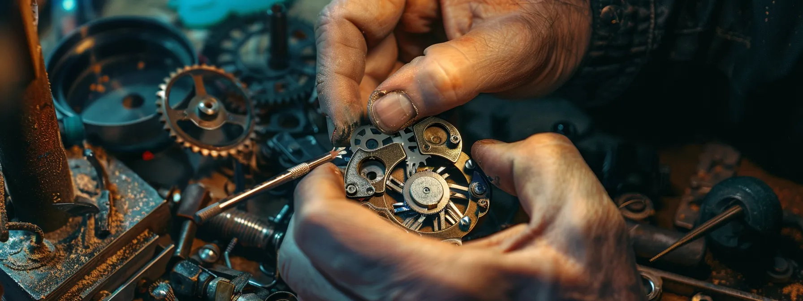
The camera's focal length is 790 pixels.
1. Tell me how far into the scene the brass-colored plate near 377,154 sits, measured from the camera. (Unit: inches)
approximately 11.3 inches
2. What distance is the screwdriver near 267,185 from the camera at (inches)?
approximately 11.6 inches
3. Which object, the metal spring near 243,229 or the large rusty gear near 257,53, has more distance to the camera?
the large rusty gear
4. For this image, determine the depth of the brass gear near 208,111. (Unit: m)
approximately 0.343 meters
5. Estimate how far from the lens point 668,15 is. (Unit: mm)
approximately 345 millimeters
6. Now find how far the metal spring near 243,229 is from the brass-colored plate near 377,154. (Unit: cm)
approximately 7.1 centimeters
